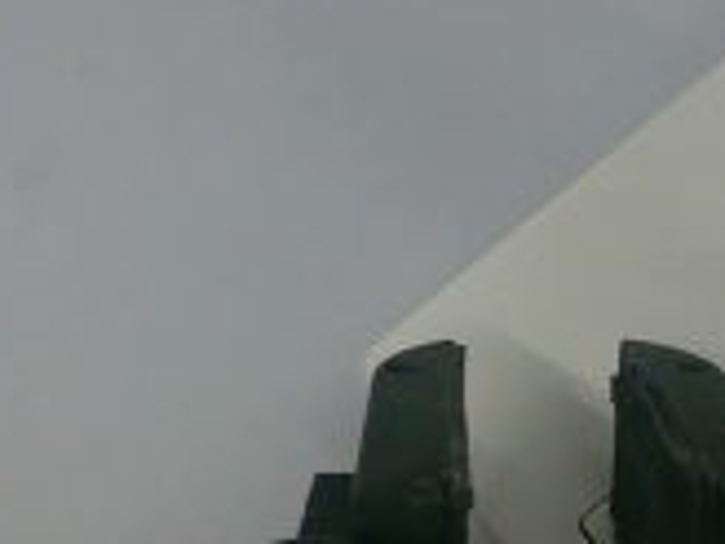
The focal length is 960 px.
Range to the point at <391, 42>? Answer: Estimated at 165 mm.
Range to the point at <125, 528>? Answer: Estimated at 142 mm.
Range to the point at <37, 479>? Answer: Estimated at 147 mm.
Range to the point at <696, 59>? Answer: Estimated at 156 mm.
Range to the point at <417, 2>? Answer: Estimated at 167 mm.
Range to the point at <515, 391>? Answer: Estimated at 117 mm.
